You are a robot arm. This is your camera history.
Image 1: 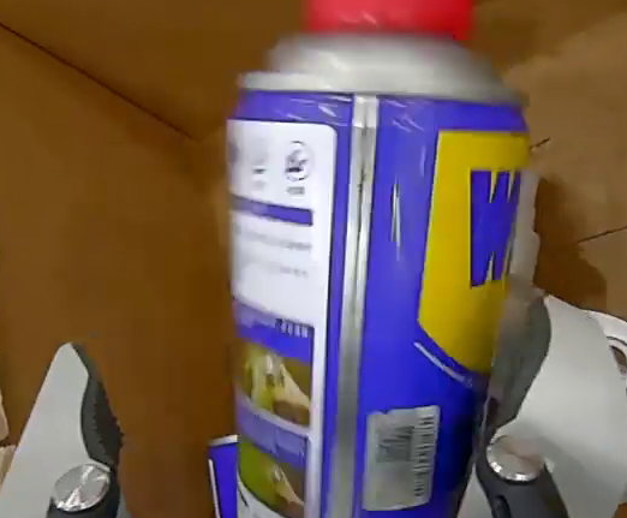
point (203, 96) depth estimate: 0.29 metres
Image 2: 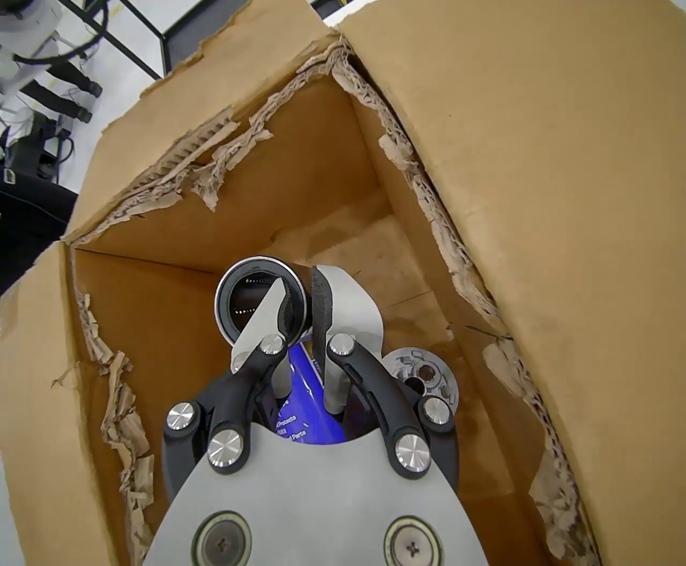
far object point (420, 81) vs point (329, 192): Point (329, 192)
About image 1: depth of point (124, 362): 0.22 metres
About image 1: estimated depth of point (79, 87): 0.26 metres
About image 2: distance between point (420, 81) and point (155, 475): 0.26 metres
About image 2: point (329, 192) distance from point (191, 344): 0.19 metres
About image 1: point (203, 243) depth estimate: 0.30 metres
